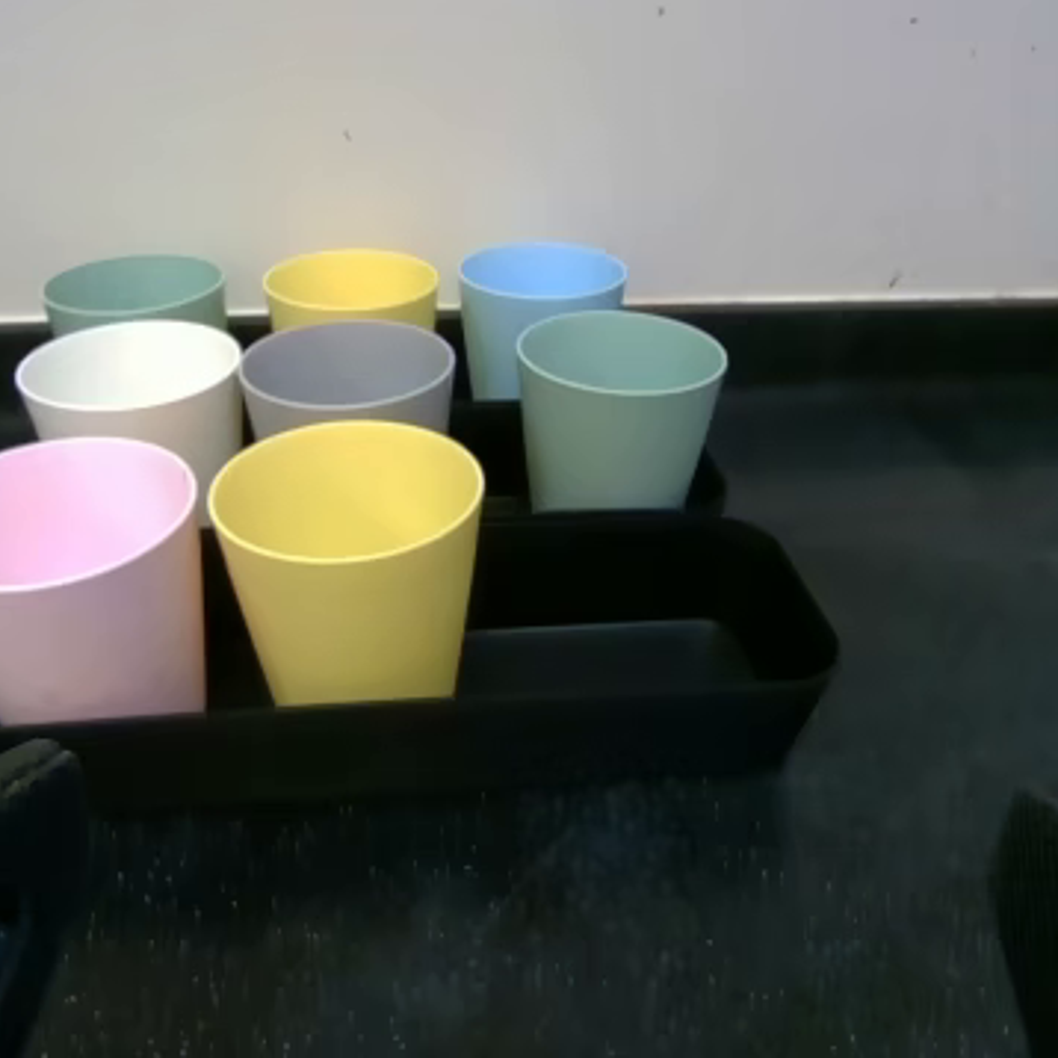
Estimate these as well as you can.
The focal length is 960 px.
Query: Using a depth slice that isolates whichever of the pink cup @ (48, 554) and the green cup @ (128, 288) is nearer, would the slice contain the green cup @ (128, 288)?
Result: no
Query: Should someone behind the camera, looking the same way, grab the yellow cup @ (344, 497) with their right or left hand if they want to reach across their body?
Result: right
Query: A gripper sweeps horizontally across the image from the left edge to the right edge. Which does it pass first, the yellow cup @ (344, 497) or the pink cup @ (48, 554)?
Result: the pink cup
